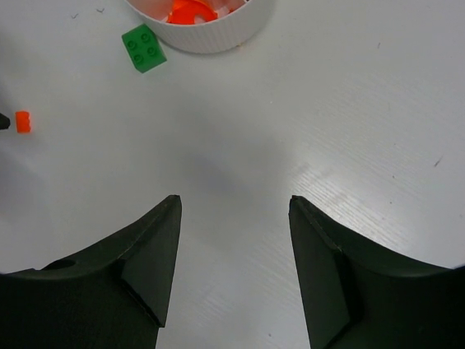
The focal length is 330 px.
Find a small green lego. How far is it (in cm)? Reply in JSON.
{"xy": [144, 48], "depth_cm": 33.8}
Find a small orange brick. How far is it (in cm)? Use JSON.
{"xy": [21, 116], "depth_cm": 36.1}
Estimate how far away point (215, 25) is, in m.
0.261
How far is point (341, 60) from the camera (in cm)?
33.5
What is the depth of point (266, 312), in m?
0.334
